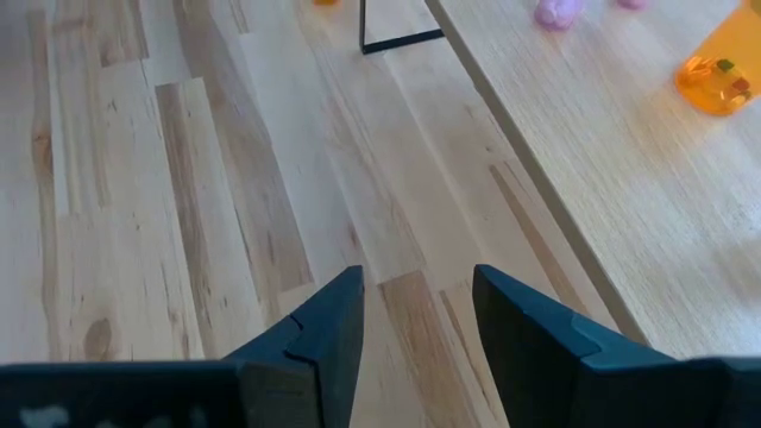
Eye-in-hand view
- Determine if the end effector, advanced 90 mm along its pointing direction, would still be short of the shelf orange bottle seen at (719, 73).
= yes
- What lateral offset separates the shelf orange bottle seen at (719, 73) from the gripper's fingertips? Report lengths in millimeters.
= 165 right
